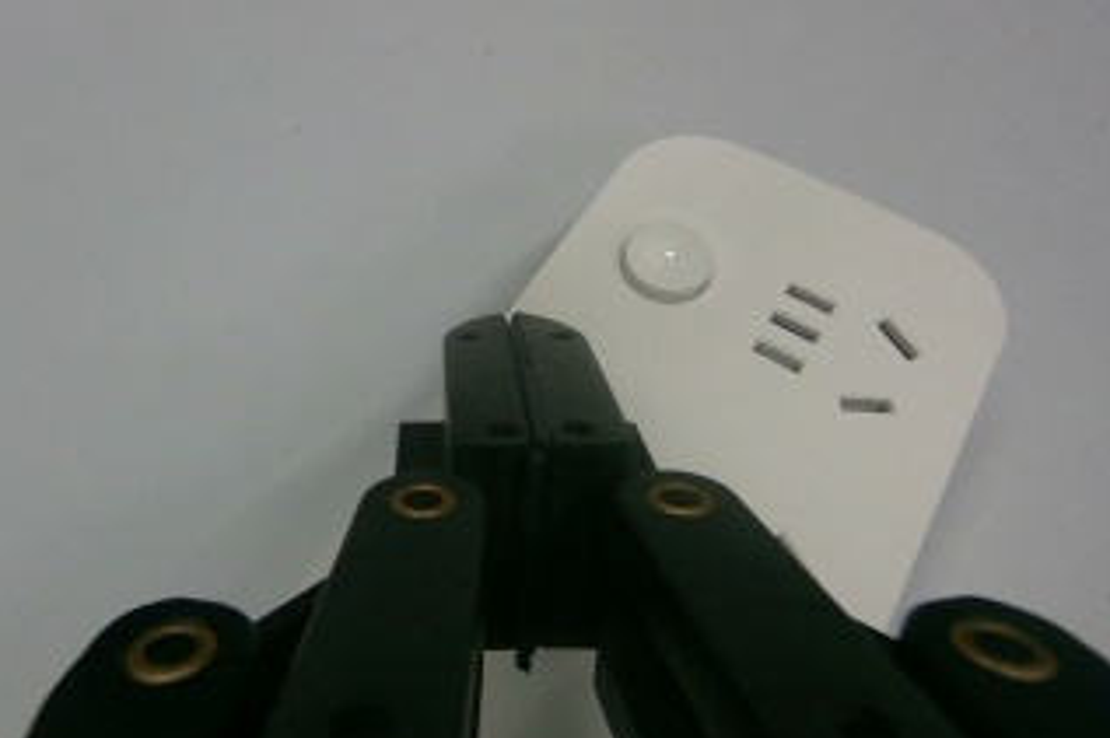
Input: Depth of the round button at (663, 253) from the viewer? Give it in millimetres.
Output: 122 millimetres
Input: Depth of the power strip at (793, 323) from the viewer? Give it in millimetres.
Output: 118 millimetres
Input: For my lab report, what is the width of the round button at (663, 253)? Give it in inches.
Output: 0.6 inches
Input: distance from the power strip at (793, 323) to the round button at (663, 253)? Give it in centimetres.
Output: 2.3 centimetres
